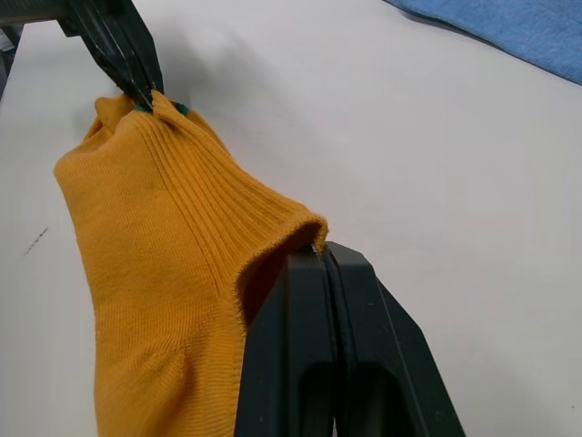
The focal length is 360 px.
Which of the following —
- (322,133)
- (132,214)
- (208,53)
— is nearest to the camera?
(132,214)

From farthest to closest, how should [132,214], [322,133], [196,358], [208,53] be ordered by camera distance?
1. [208,53]
2. [322,133]
3. [132,214]
4. [196,358]

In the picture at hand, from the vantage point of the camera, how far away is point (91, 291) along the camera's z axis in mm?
137

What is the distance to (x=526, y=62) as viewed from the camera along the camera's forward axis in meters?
0.21

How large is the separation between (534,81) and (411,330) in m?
0.21

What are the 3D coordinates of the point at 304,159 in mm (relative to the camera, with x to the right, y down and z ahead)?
(6, -29, 181)

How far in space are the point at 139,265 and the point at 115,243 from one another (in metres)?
0.02

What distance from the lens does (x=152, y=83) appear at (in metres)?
0.19

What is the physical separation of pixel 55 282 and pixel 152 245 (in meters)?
0.06

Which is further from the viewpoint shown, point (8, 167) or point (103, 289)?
point (8, 167)

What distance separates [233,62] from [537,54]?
0.20 m

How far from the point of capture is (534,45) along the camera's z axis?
0.21 meters

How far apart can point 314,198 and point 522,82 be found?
0.15 meters

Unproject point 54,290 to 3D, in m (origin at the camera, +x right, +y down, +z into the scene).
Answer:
(-0.105, 0.032, 0.155)

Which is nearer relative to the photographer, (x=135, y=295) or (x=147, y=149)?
(x=135, y=295)

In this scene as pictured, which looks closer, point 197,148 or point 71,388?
point 71,388

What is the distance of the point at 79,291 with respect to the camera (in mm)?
152

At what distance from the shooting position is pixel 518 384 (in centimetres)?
11.1

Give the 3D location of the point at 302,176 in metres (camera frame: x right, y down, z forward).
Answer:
(0.005, -0.020, 0.173)

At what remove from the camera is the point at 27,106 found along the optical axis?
259 mm

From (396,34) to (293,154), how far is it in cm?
13.9

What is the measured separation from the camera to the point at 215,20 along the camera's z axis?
0.971 ft

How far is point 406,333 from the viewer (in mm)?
63
